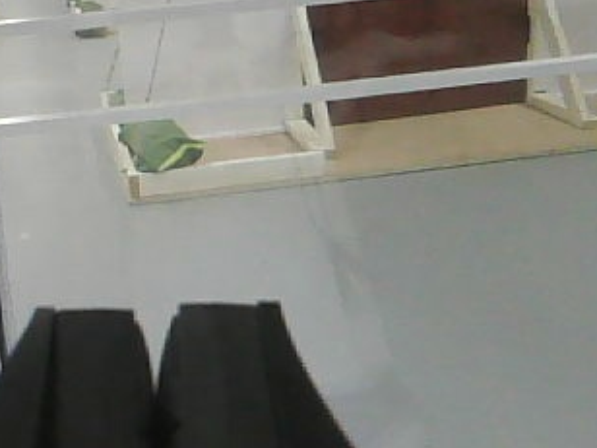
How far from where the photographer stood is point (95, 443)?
8.9 cm

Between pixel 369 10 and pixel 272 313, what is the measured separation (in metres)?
0.503

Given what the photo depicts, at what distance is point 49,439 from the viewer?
0.289 ft

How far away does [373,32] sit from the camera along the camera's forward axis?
1.964ft

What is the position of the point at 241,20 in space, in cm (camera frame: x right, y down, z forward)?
(-3.4, -12.7, 59.8)

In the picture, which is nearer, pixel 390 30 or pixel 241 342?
pixel 241 342

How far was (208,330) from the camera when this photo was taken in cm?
10.4

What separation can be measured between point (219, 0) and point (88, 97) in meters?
0.103

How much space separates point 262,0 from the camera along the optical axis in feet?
1.962

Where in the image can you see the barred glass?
(371, 96)

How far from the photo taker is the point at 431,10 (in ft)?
2.073

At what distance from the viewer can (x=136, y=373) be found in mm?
99

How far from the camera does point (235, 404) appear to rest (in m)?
0.094

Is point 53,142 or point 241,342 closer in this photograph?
point 241,342

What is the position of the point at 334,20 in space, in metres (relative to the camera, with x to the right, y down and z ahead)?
(0.023, -0.128, 0.608)

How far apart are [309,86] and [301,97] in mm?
11
